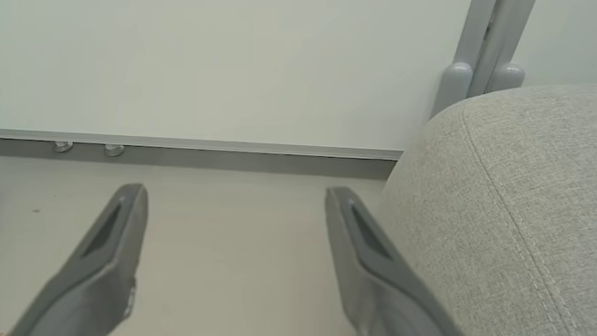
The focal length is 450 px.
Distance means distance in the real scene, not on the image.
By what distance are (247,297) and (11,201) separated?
48.7 cm

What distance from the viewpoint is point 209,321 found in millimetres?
605

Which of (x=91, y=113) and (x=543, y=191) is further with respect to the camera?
(x=91, y=113)

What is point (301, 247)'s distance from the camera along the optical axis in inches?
28.65

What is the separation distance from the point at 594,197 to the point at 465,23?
1.432 feet

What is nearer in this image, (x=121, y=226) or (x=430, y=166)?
(x=121, y=226)

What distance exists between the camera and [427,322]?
76 millimetres

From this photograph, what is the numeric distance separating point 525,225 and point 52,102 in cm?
74.5

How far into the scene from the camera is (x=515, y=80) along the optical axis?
0.70 metres

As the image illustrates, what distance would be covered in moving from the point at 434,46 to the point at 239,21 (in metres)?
0.28

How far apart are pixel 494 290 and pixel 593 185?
8.9 cm

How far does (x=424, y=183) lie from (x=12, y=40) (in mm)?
668

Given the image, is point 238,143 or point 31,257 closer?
point 31,257

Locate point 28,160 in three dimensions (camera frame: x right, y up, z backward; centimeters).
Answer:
(-55.1, 2.0, -85.4)

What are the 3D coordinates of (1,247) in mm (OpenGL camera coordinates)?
(-488, -130, -671)

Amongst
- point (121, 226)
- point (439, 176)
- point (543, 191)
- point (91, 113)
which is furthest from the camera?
point (91, 113)

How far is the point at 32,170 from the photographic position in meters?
0.83

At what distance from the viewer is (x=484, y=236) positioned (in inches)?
12.18

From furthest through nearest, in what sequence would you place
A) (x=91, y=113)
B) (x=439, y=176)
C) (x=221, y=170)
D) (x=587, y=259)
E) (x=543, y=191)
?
(x=221, y=170)
(x=91, y=113)
(x=439, y=176)
(x=543, y=191)
(x=587, y=259)

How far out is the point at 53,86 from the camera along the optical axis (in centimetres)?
72.9

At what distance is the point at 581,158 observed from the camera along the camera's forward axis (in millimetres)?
321

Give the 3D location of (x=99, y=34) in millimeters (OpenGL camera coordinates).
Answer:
(-308, 210, -673)

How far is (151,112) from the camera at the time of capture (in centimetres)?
76.1
